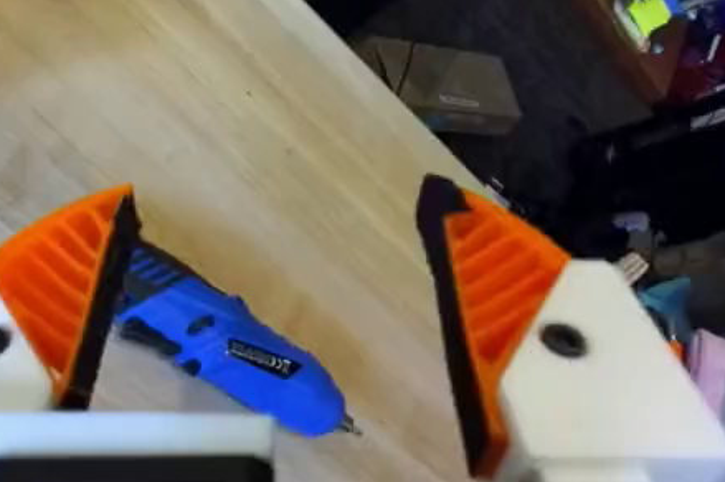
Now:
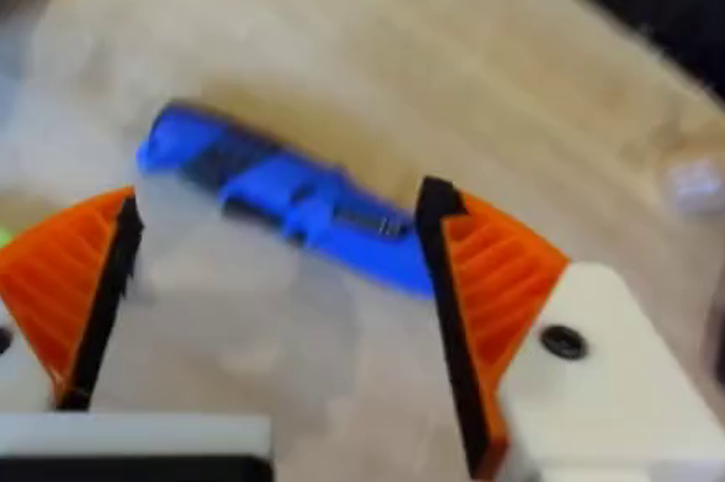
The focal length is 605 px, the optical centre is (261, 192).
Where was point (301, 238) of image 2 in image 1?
[195, 367]
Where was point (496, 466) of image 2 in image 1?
on the gripper
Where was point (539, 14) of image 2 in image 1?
[420, 171]
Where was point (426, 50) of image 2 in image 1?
[325, 192]
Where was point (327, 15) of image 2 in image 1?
[241, 150]
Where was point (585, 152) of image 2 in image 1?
hidden
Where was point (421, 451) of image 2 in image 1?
out of view
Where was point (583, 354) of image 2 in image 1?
on the gripper
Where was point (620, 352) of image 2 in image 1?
on the gripper
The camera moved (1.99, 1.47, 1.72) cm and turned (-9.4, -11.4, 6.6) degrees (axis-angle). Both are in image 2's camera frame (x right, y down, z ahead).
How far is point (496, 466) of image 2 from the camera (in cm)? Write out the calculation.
Match in image 1: it moves with the camera, so can't triangulate
Depth ≈ 10.7 cm
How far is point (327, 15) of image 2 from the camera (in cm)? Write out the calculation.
Match in image 1: (241, 150)
Lens distortion: small
Corrected for the turn = (241, 150) rotated by (9.4, 11.4, -6.6) degrees = (353, 42)
Parallax in y = 42 - 15 = 27 px
Pixels from centre = 42 - 192 = -150 px
Depth = (focal length × move down - pixels from centre × move ahead) / parallax = (605 × 1.47 - (-150) × 1.72) / 27 = (889.35 - (-258)) / 27 = 1147.35 / 27 = 42.5 cm
